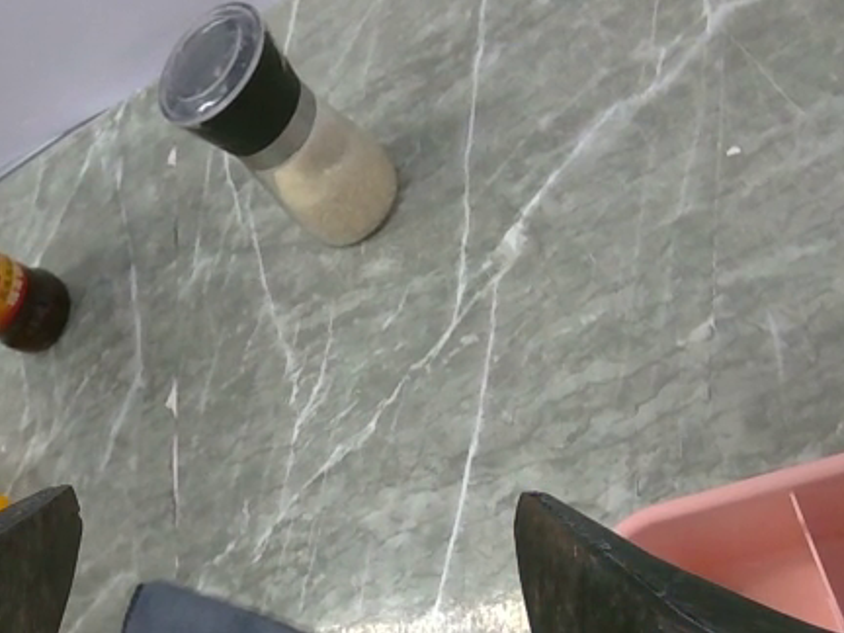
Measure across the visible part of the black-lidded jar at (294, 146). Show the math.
Real span ≈ 13.7 cm
Endpoints: (185, 37), (375, 228)
Span in pixels = √((375 - 185)² + (228 - 37)²) = 269 px
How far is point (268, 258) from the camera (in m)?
0.48
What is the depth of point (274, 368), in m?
0.45
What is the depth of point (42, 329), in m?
0.57
